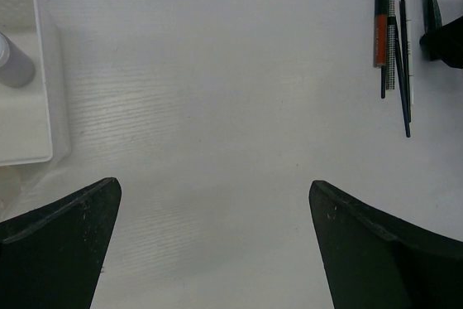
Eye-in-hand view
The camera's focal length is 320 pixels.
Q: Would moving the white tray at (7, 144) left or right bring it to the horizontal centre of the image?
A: right
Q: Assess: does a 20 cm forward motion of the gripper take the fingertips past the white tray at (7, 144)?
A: yes
